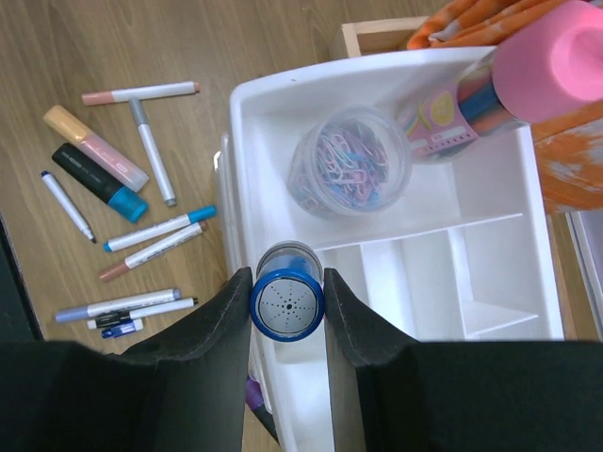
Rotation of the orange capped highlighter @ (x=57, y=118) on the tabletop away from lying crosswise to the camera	38 deg
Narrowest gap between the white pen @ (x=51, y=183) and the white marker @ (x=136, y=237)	1.0 centimetres
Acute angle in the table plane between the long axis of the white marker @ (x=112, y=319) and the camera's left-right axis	12 deg
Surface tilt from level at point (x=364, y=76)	78 deg
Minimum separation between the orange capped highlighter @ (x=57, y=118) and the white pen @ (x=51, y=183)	3.8 centimetres
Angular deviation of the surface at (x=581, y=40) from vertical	58 deg
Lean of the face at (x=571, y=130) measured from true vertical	8 deg
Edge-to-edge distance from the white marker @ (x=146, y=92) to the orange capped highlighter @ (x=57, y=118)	1.9 centimetres
